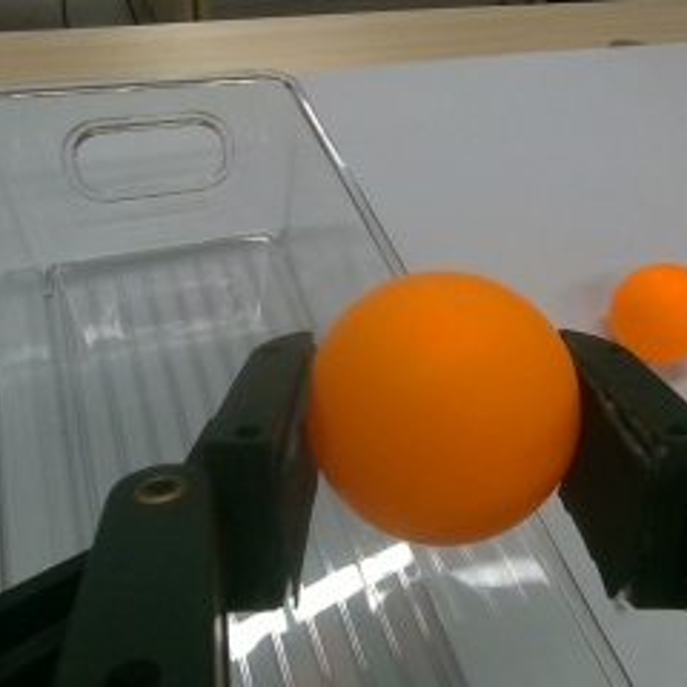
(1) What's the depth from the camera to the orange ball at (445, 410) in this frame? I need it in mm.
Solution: roughly 69 millimeters
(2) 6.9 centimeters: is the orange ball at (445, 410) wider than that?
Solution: no
